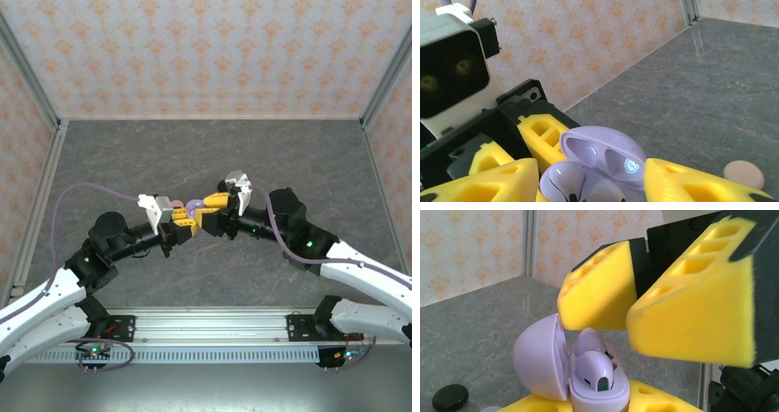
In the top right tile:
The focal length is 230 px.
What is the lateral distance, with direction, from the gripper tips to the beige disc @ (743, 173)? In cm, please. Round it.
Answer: That's 22 cm to the right.
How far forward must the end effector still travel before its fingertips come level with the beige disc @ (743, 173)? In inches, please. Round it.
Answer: 7 in more.
